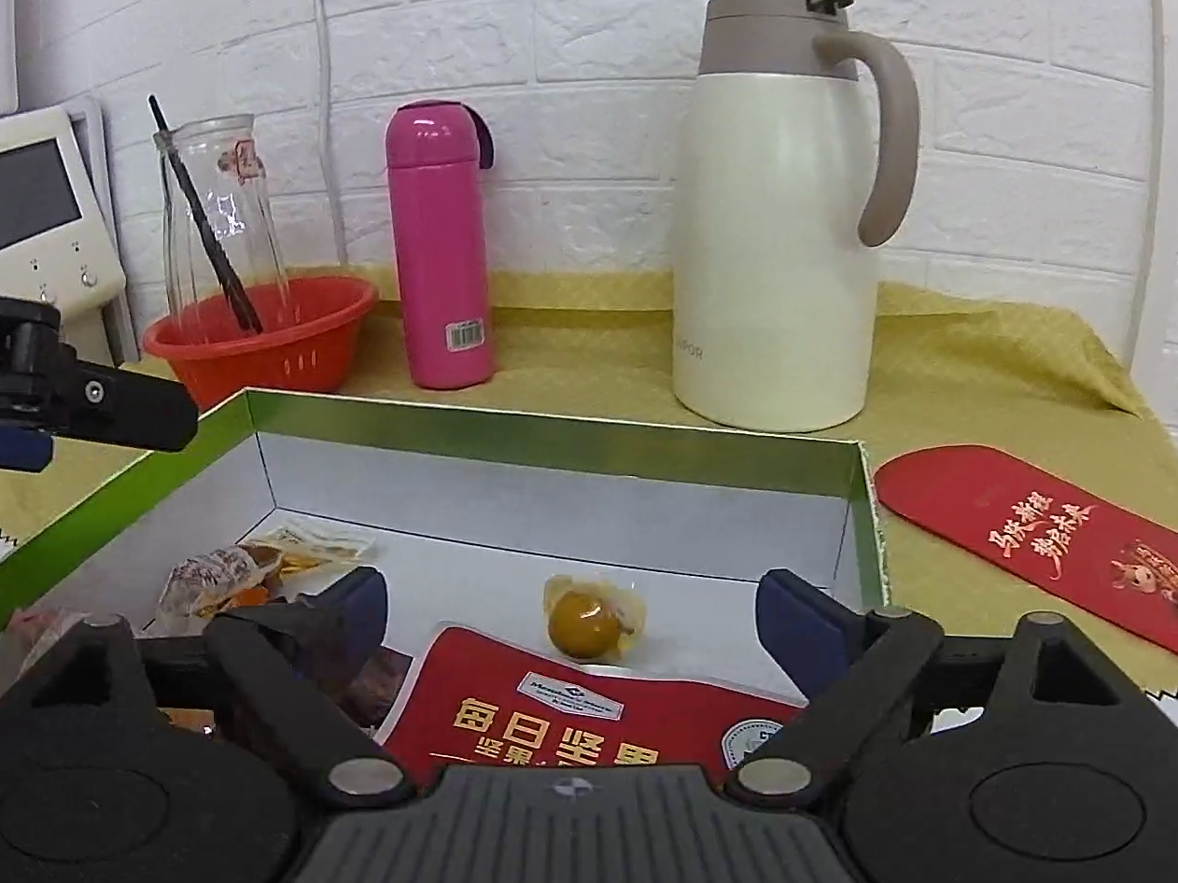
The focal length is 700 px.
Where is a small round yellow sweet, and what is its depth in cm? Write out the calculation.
Pixel: (584, 629)
Edge pixels: (551, 610), (618, 643)
Apparent size = sqrt((618 - 551)**2 + (643 - 610)**2) = 75 px
Physical size ~ 2.6 cm
Distance from the camera = focal length * physical size / apparent size = 700 * 2.6 / 75 = 24.3 cm
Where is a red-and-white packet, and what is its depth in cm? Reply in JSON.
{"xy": [476, 696], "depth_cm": 18.2}
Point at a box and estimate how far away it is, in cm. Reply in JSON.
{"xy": [476, 503], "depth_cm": 29.2}
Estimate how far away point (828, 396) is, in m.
0.396
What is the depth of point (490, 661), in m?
0.197
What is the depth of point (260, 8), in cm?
48.7
